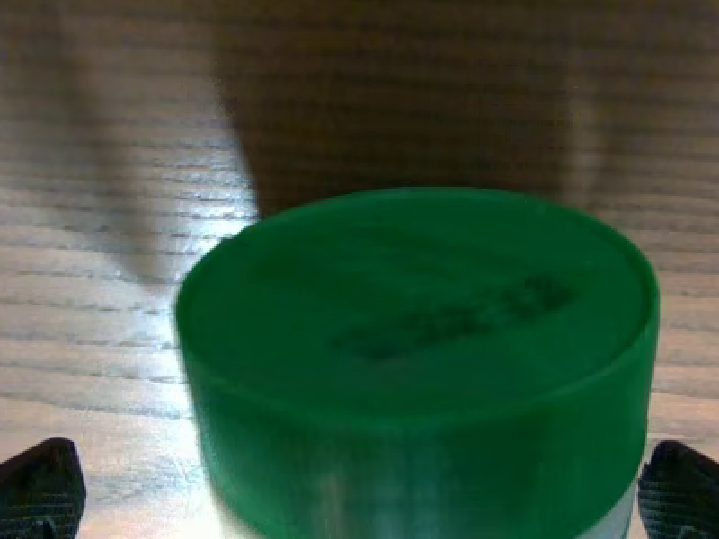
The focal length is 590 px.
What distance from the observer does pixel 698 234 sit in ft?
0.390

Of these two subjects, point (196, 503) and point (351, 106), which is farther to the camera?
point (196, 503)

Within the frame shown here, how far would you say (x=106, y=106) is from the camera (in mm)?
104

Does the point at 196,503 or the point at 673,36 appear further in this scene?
the point at 196,503

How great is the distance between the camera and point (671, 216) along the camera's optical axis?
117 millimetres

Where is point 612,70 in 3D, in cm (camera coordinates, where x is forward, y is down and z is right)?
(10.4, -3.5, 4.5)

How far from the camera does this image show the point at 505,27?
0.100m

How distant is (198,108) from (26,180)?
37 millimetres

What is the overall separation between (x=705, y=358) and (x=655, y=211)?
0.041 metres

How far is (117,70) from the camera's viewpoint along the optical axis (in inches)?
3.99

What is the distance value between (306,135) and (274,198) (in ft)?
0.045

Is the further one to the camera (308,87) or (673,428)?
(673,428)

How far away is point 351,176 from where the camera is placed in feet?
0.365

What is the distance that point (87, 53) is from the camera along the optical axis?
0.328 feet

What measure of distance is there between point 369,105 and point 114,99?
4.6 centimetres

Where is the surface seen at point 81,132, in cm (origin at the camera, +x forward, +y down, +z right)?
(10.6, -2.5, -5.1)

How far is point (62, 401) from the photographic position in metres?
0.133
